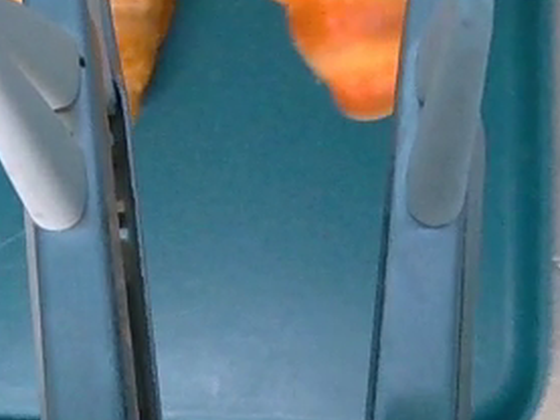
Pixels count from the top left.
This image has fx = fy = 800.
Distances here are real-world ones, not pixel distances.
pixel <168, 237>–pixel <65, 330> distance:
6.2 inches
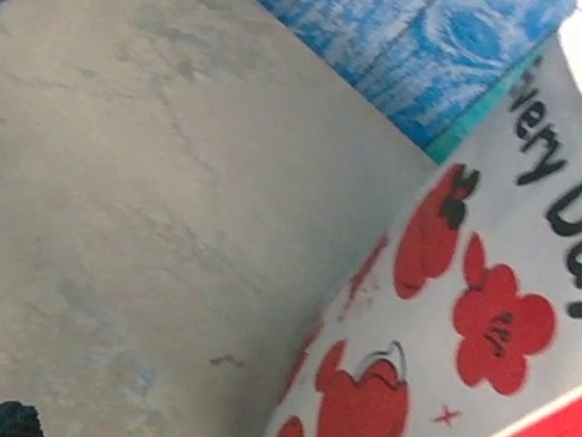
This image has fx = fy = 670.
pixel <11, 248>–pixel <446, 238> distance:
9.2 inches
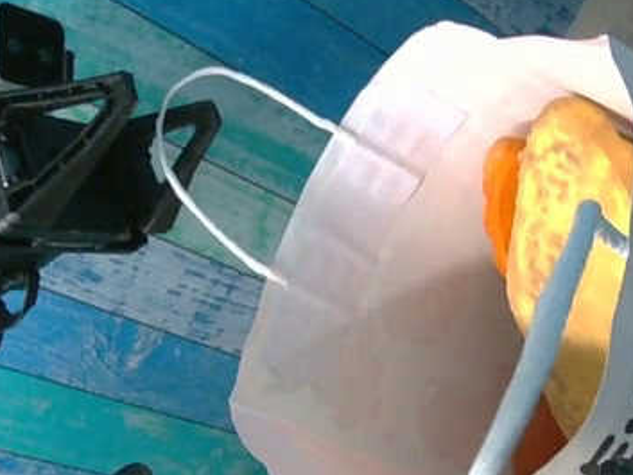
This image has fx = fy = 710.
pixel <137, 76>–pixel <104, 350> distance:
9.8 inches
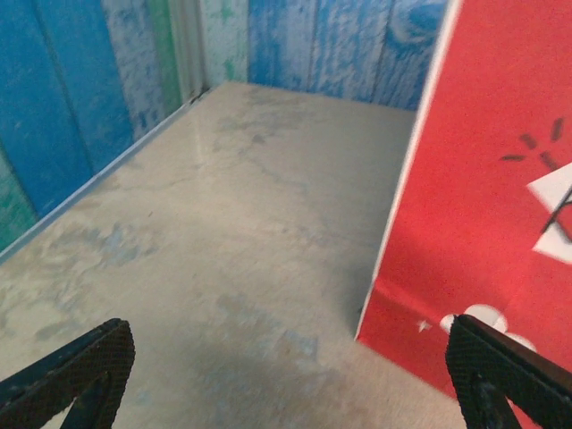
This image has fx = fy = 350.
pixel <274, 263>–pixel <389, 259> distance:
4.4 inches
